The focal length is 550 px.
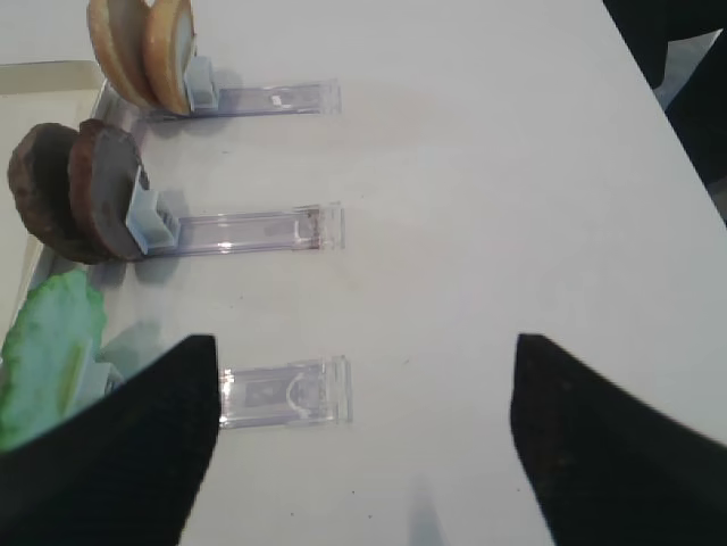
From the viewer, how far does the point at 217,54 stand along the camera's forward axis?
20.18 inches

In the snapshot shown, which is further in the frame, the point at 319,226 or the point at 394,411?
the point at 319,226

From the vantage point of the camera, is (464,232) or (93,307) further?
(464,232)

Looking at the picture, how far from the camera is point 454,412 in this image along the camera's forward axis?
0.307 m

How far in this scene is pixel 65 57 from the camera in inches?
19.74

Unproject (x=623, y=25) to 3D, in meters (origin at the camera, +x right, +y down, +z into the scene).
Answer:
(0.440, -0.395, 0.960)

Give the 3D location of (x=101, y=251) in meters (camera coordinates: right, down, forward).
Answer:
(-0.151, -0.002, 0.317)

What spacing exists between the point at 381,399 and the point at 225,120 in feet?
0.882

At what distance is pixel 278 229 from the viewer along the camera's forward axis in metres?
0.384

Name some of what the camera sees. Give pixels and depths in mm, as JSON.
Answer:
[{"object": "lettuce", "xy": [52, 353], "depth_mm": 252}]

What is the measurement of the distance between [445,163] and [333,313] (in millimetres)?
158

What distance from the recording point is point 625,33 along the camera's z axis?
3.159ft

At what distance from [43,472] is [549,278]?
0.335 metres

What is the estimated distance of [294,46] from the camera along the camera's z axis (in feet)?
1.695

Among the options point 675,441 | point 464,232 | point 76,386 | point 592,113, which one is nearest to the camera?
point 675,441

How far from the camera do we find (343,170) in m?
0.421

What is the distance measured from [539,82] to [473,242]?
196 mm

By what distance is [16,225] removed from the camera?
0.379 meters
